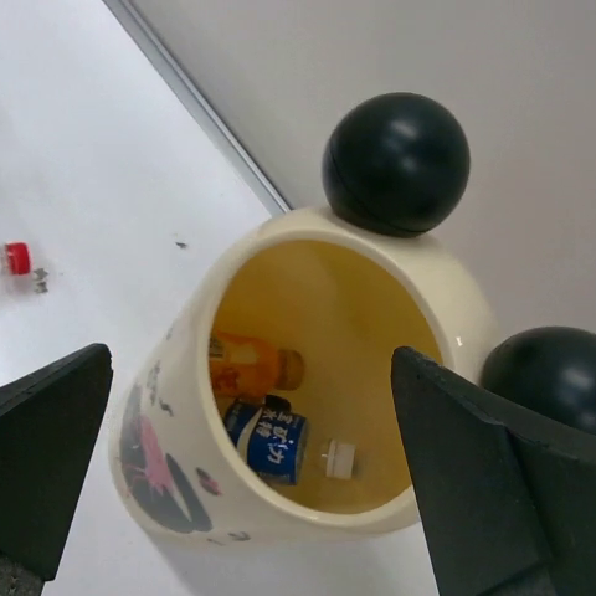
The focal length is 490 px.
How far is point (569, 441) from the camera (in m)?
0.077
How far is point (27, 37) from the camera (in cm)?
64.3
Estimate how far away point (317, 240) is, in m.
0.256
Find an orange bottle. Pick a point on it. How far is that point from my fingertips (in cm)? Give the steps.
Where the fingertips would meet: pixel (248, 357), depth ≈ 14.9 cm
Orange bottle: pixel (247, 366), depth ≈ 44.4 cm
Ahead = object depth - fingertip depth = 44.4 - 14.9 = 29.5 cm
Right of the fingertips ≈ -1.3 cm
Down from the fingertips ≈ 4.7 cm
Distance = √(ahead² + right² + down²) = √(29.5² + (-1.3)² + 4.7²) = 29.9 cm
